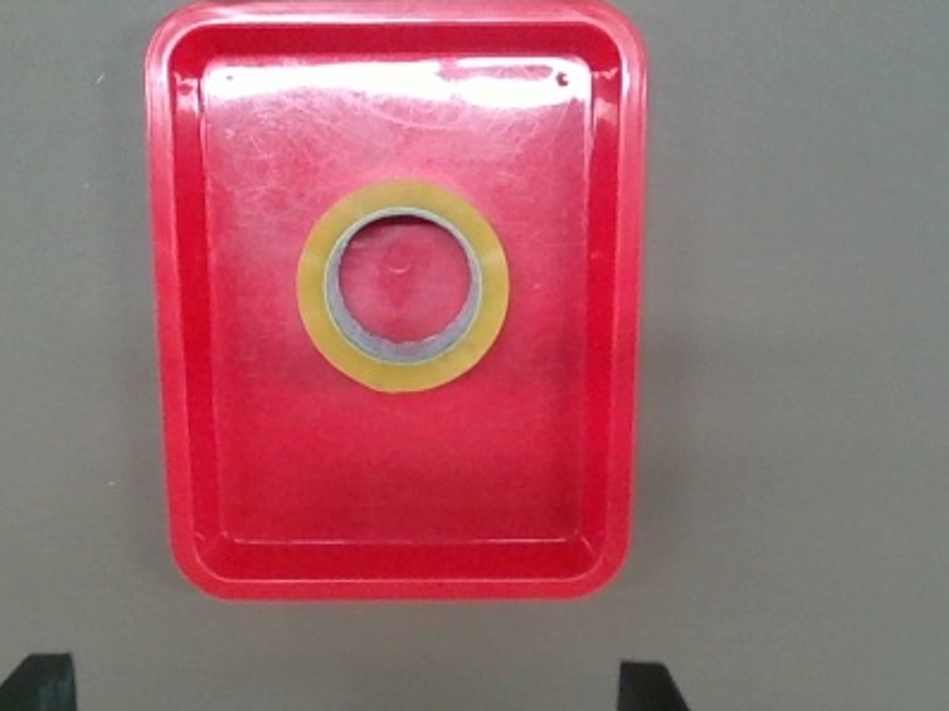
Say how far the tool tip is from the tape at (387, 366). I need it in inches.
Distance is 12.9 inches.
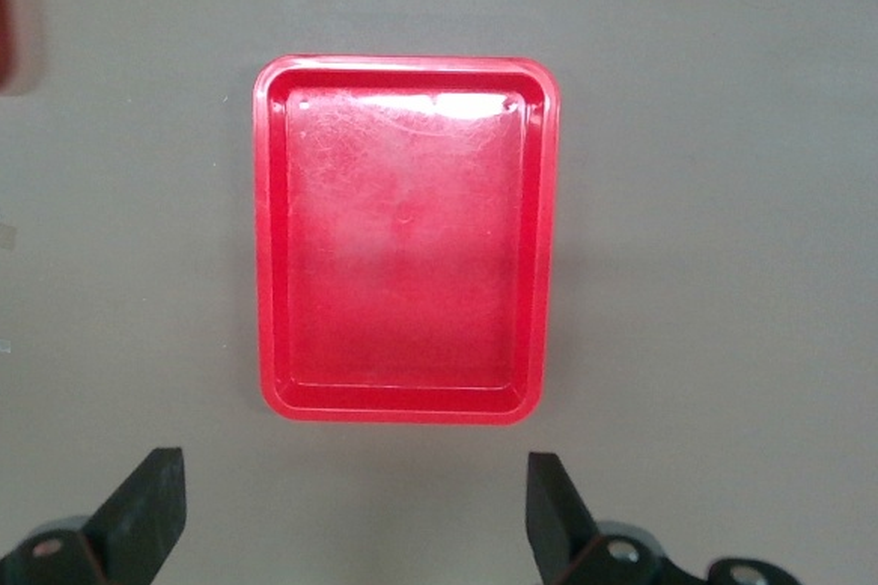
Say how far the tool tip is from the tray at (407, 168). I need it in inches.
Distance is 15.6 inches.
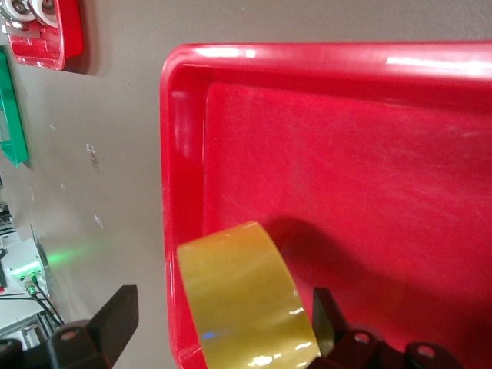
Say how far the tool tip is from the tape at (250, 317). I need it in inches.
Distance is 1.1 inches.
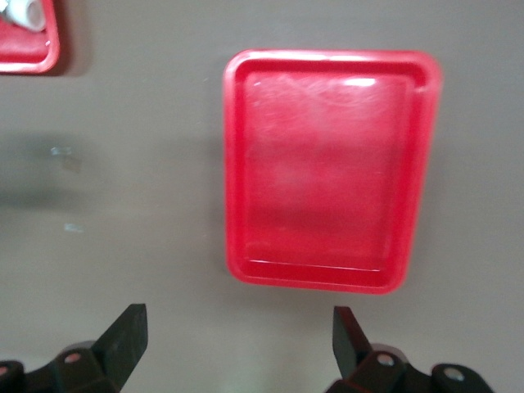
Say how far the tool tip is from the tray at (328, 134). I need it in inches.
Distance is 12.7 inches.
